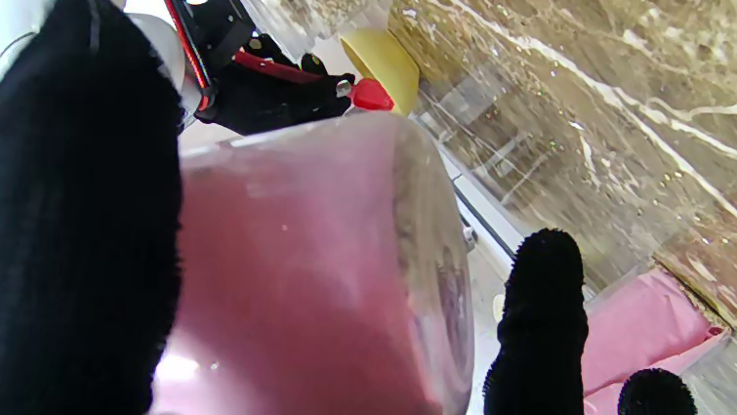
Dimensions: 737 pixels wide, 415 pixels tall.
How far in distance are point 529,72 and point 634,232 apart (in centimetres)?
10.5

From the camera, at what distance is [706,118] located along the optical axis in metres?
0.173

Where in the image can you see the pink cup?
[307, 294]

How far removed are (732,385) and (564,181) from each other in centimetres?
16.2

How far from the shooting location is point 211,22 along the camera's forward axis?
38.8 cm

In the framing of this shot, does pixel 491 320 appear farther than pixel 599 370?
Yes

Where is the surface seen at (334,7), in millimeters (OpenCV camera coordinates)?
(-10, -58, 159)

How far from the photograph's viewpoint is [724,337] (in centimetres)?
26.8

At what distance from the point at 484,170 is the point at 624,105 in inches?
11.22

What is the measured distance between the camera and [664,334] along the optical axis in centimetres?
27.3

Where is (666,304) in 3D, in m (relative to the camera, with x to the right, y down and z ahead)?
(0.154, 0.051, 0.278)

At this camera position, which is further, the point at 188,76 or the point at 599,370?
the point at 188,76

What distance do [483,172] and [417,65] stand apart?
0.118 metres

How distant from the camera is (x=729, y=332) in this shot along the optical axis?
0.873 ft

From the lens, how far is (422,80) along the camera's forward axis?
0.463 metres

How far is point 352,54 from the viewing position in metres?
0.473

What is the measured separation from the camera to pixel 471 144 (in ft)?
1.530
